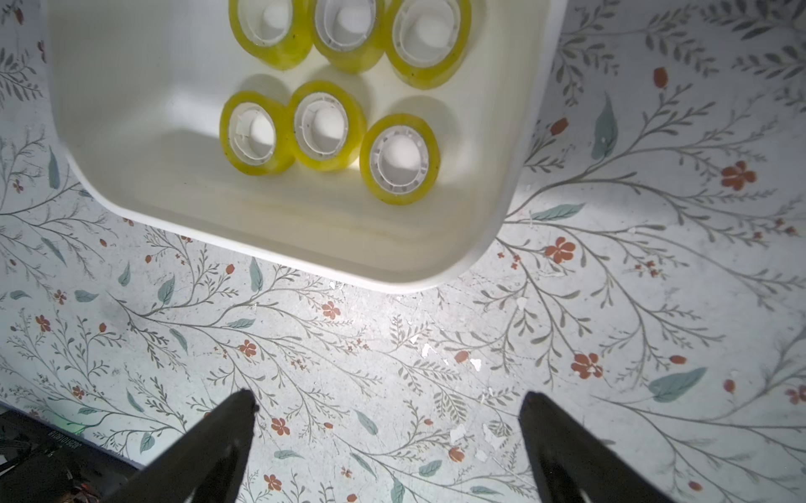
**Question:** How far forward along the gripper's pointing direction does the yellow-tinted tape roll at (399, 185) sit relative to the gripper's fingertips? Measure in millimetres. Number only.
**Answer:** 109

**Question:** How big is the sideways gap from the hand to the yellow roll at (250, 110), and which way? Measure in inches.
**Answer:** 3.7 to the left

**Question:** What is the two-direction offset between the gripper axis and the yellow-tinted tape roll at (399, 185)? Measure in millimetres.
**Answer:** 3 to the right; 42 up

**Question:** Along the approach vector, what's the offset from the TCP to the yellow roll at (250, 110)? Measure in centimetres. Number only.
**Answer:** 14.0

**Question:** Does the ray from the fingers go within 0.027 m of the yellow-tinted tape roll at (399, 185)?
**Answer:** No

